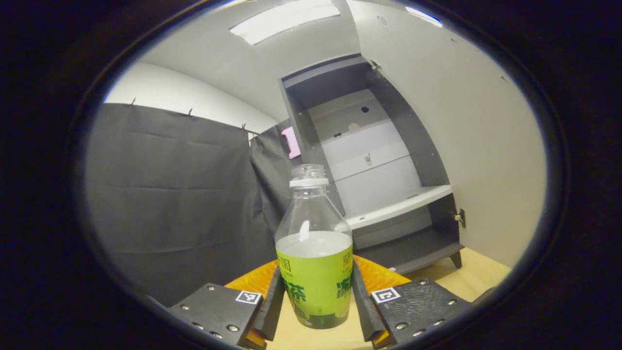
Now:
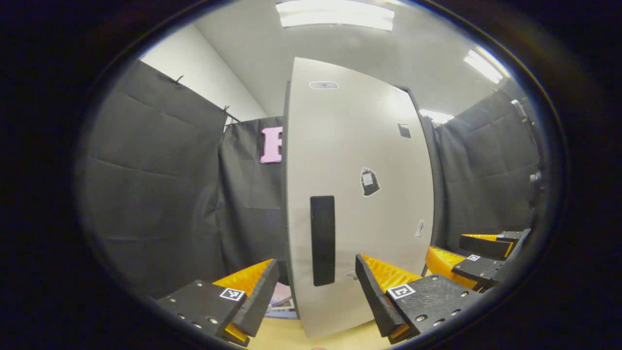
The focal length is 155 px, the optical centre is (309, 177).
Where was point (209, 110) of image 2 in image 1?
[229, 131]
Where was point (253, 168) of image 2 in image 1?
[285, 165]
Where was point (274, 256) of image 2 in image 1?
hidden
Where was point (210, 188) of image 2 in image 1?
[252, 193]
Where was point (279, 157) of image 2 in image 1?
[299, 151]
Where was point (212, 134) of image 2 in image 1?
[240, 149]
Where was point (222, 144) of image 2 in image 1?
[252, 154]
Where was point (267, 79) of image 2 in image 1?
[267, 94]
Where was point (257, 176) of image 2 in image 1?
[290, 171]
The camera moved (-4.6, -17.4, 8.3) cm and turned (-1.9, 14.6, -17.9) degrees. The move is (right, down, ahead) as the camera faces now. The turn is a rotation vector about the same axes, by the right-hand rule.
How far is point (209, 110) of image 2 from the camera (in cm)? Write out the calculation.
Match in image 1: (229, 131)
Lens distortion: too large to triangulate
Estimated depth ≈ 95.2 cm
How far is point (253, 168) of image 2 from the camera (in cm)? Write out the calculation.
Match in image 1: (285, 165)
Lens distortion: small
Without the rotation = (285, 165) rotated by (1.9, -14.6, 17.9) degrees = (249, 145)
Parallax in y = 145 − 168 = -23 px
Pixels from centre = 145 − 177 = -32 px
Depth = (focal length × move down − pixels from centre × move ahead) / parallax = (155 × (-17.4) − (-32) × 8.3) / (-23) = (-2697 − (-265.6)) / (-23) = -2431.4 / (-23) = 105.7 cm
